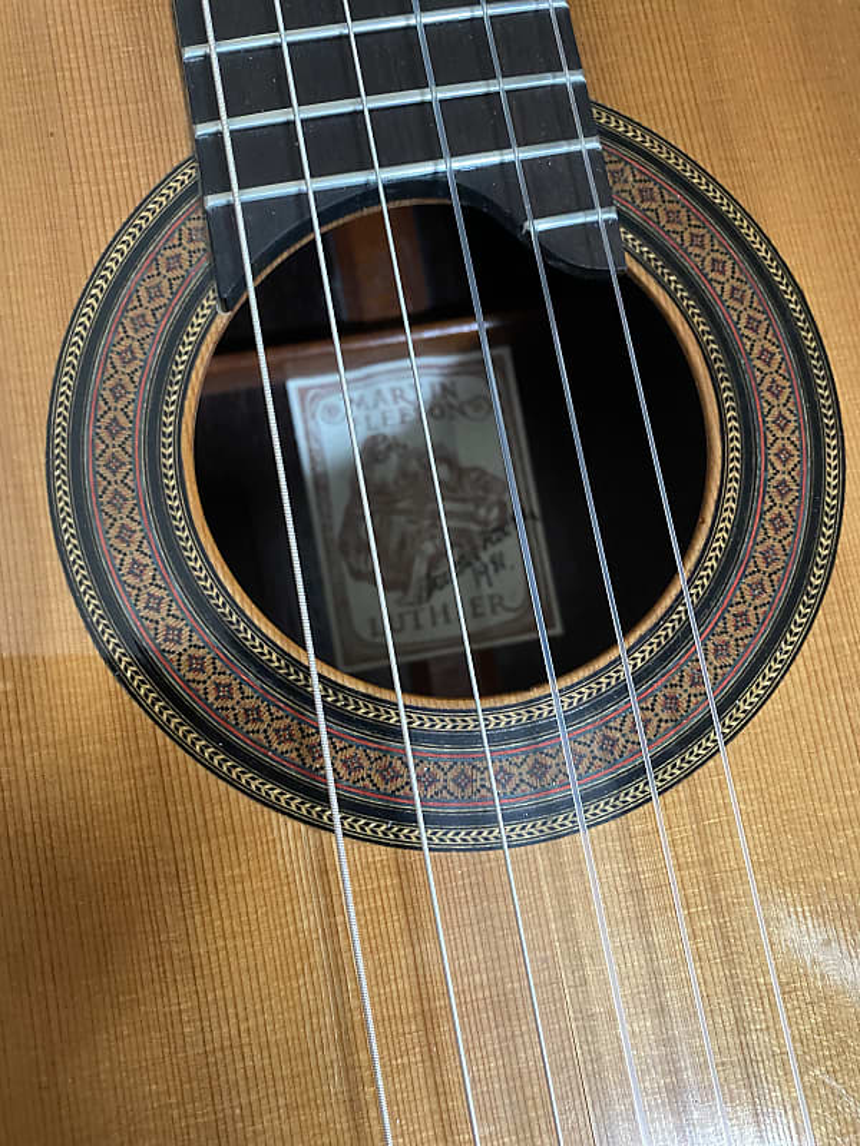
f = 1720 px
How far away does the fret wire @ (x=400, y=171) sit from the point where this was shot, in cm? It's roughly 23.8 centimetres from the lens.
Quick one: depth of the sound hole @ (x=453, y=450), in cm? About 31.7 centimetres from the camera.
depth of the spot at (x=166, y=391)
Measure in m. Depth: 0.231 metres.
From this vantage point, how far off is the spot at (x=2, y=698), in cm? Its depth is about 22.1 centimetres.
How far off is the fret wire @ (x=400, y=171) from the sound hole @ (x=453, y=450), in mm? Looks like 85 millimetres.
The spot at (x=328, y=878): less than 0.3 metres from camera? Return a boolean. true
